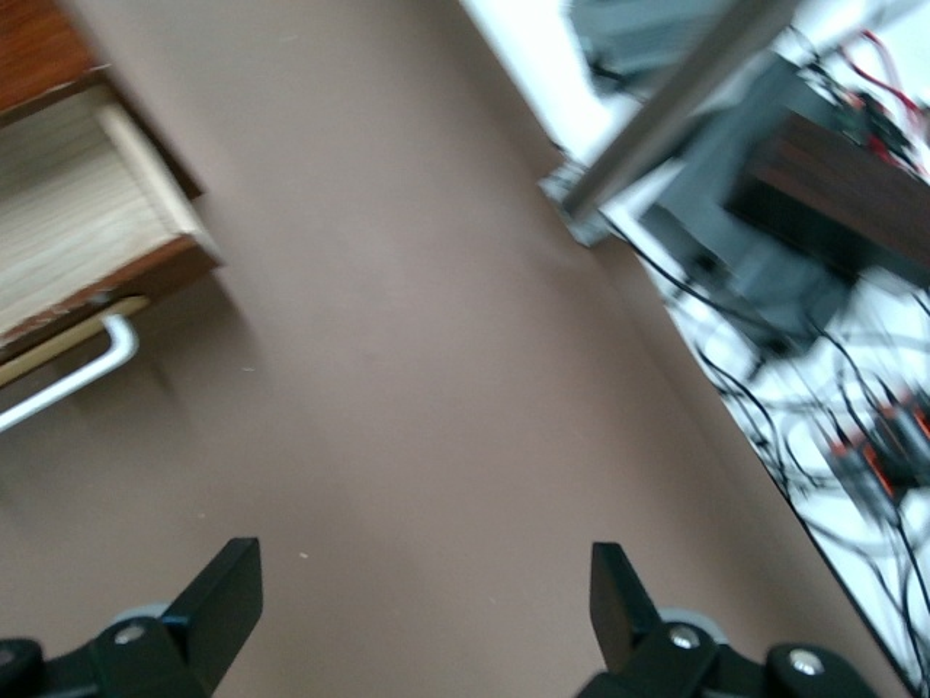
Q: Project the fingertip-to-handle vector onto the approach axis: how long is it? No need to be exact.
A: 24 cm
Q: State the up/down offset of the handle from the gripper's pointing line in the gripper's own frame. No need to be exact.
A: 4 cm up
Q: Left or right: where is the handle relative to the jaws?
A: left
